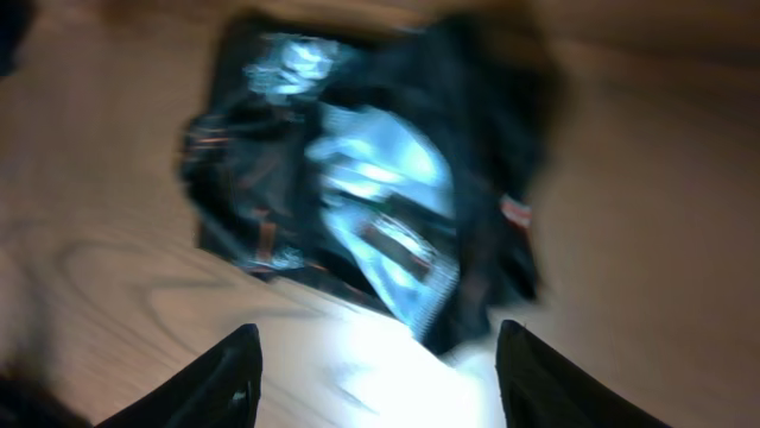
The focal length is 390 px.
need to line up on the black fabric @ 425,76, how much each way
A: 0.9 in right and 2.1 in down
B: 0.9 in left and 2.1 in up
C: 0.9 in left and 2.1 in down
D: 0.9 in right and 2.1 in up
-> D
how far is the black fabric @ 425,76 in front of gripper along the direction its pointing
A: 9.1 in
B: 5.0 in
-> B
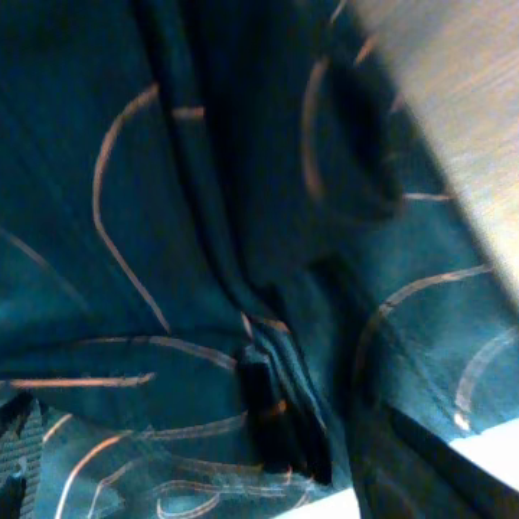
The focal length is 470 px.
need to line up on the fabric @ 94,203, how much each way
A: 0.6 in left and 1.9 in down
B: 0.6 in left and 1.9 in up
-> B
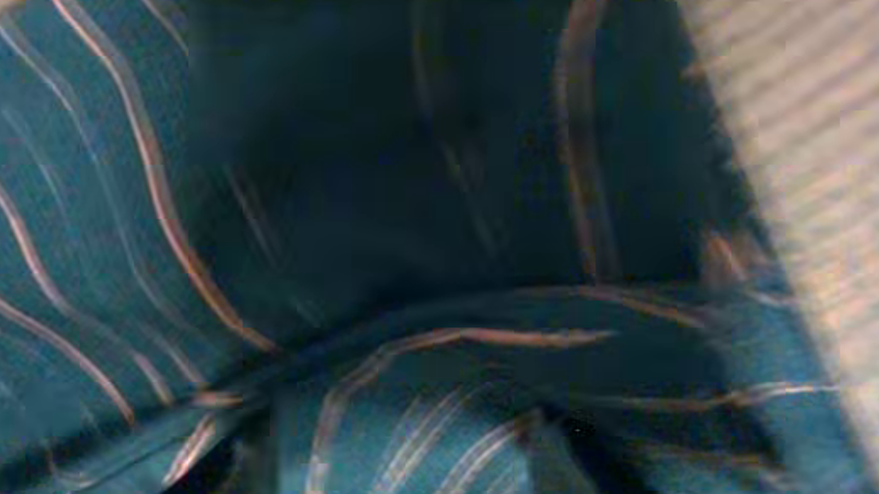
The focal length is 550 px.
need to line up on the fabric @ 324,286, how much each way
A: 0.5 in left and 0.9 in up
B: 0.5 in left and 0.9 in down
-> A
